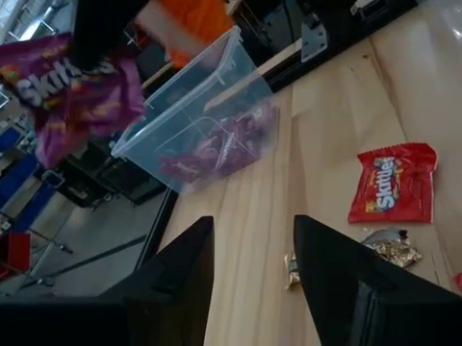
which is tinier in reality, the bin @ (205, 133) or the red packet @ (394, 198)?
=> the red packet
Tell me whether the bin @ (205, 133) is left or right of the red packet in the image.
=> left
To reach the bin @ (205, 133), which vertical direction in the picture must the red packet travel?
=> up
